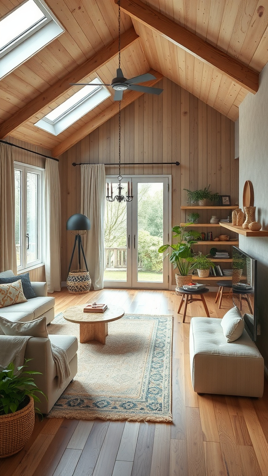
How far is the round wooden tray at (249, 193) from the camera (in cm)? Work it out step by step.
Opposite edges: (248, 180), (248, 206)
Actual span ≈ 30.0 cm
Span in pixels = 206 - 180 = 26 px
Focal length ≈ 370 px
Distance from the camera = focal length · actual span / span in pixels = 370 · 30.0 / 26 = 426.9 cm
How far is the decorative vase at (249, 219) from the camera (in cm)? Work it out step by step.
Opposite edges: (249, 206), (247, 228)
Actual span ≈ 22.7 cm
Span in pixels = √((249 - 247)² + (228 - 206)²) = 22 px
Distance from the camera = focal length · actual span / span in pixels = 370 · 22.7 / 22 = 381.8 cm
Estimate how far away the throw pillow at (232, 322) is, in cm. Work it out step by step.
Opposite edges: (232, 307), (232, 342)
Actual span ≈ 31.0 cm
Span in pixels = 342 - 307 = 35 px
Distance from the camera = focal length · actual span / span in pixels = 370 · 31.0 / 35 = 327.7 cm
